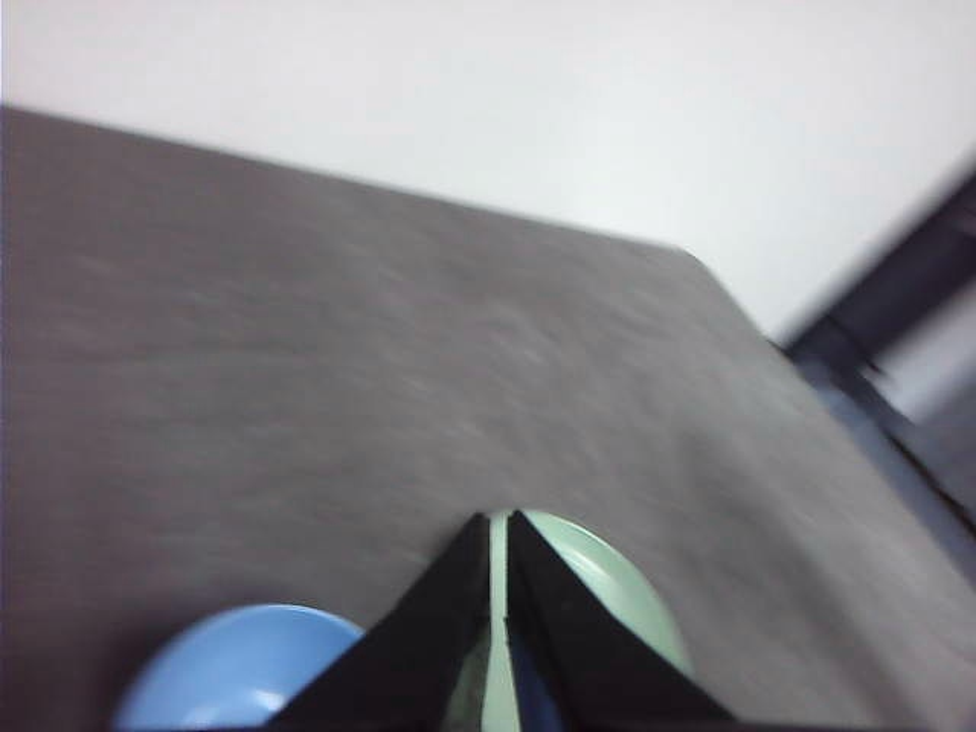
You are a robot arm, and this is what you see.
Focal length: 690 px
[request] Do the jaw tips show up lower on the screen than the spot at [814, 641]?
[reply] no
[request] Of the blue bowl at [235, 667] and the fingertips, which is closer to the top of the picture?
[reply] the fingertips
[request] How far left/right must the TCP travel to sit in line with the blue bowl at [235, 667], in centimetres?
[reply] 13.7 to the left
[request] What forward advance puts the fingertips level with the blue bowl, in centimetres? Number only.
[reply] 17.6
